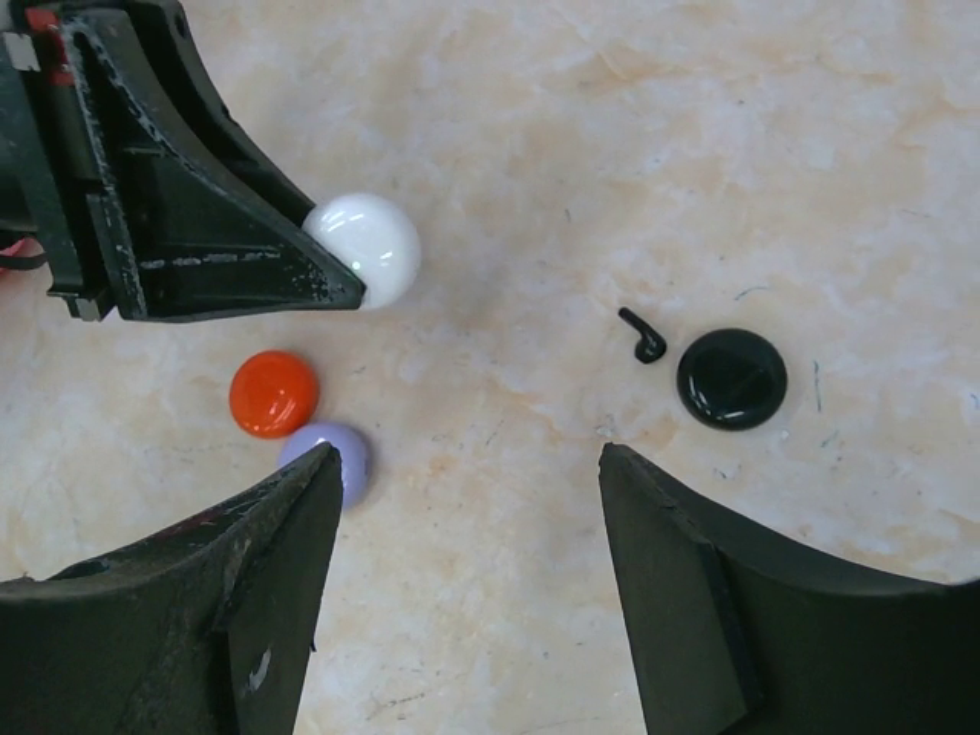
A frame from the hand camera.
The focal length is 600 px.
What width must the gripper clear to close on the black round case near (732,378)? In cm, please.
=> 4.7
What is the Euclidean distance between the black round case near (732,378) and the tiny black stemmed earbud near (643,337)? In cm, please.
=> 4.6
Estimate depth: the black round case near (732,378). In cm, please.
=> 27.5
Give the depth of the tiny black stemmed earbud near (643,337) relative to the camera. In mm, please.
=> 295
